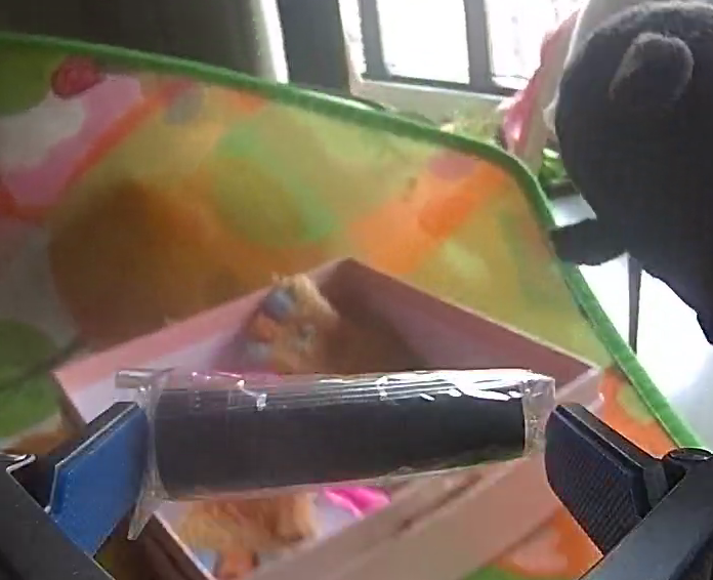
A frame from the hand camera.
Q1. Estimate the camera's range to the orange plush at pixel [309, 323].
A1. Approx. 44.1 cm.

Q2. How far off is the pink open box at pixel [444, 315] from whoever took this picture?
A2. Approx. 41.3 cm.

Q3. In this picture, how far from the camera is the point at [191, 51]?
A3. Approx. 94.5 cm.

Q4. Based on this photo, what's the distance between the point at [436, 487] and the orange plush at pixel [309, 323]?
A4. Approx. 17.7 cm.

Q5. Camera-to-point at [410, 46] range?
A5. Approx. 324.5 cm.

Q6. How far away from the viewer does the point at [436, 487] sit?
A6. Approx. 28.2 cm.

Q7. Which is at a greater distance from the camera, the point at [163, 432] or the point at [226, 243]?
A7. The point at [226, 243].

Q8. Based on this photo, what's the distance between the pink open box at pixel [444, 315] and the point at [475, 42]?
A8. Approx. 269.8 cm.

